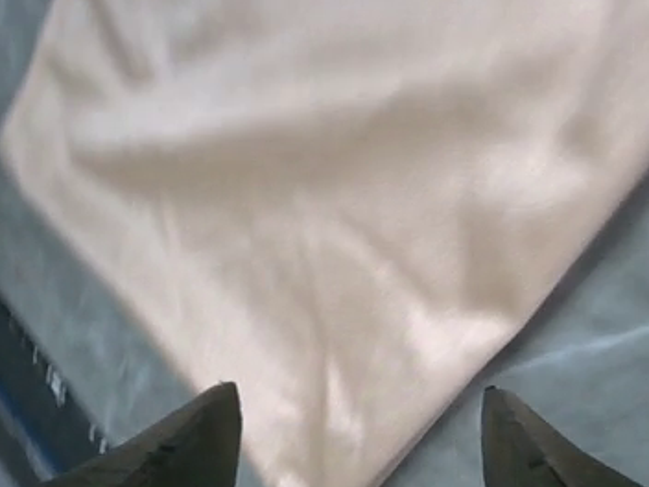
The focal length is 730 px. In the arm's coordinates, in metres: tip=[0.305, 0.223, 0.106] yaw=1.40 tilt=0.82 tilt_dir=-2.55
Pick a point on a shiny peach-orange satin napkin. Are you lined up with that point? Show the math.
Shiny peach-orange satin napkin: pixel (329, 117)
Going straight down, the gripper lands at: (549, 301)
Offset right in the image ≈ -0.086 m
Offset up in the image ≈ 0.051 m
Image right, in the arm's axes = (cos(yaw), sin(yaw)) = (cos(1.40), sin(1.40)) = (0.170, 0.985)
Image up, in the arm's axes = (-sin(yaw), cos(yaw)) = (-0.985, 0.170)
Move = offset right · image right + offset up · image up = -0.086 · (0.170, 0.985) + 0.051 · (-0.985, 0.170) = (-0.065, -0.076) m
Goal = tip + move = (0.305, 0.223) + (-0.065, -0.076) = (0.240, 0.147) m
Length of the move = √((-0.065)² + (-0.076)²) = 0.100 m
Lined up (within 0.02 m)? 0.100 ≥ 0.02, so no
